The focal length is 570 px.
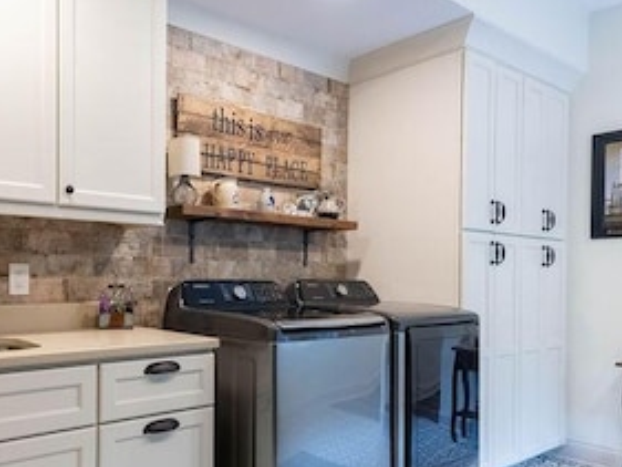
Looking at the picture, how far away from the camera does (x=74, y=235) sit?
2251mm

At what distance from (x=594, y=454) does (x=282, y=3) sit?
3.28 metres

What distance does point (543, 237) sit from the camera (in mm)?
3913

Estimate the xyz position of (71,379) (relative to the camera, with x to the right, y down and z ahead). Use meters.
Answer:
(-0.72, 0.44, 1.58)

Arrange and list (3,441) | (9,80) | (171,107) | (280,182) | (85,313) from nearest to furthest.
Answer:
(3,441)
(9,80)
(85,313)
(171,107)
(280,182)

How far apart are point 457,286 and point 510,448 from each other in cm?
106

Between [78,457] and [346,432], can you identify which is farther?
[346,432]

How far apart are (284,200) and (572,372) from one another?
223 cm

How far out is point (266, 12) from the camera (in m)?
2.91

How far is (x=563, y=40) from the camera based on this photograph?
3.89 metres

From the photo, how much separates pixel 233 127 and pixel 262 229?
1.85ft

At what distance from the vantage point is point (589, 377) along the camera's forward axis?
13.3 ft

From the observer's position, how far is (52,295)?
2151 mm

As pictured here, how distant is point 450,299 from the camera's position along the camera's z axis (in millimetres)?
3252

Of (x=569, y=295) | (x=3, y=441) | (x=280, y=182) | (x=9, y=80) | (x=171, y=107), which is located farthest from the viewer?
(x=569, y=295)

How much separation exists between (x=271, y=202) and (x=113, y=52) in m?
1.25

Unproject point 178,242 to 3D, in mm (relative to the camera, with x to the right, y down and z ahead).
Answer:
(-660, 43, 2705)

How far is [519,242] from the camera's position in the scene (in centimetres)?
369

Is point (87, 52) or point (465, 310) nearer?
point (87, 52)

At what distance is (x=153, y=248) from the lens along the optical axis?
2.59 meters

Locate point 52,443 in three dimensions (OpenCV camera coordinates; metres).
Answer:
(-0.76, 0.62, 1.52)

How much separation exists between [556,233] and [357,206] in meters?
1.26

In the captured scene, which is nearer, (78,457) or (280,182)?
(78,457)
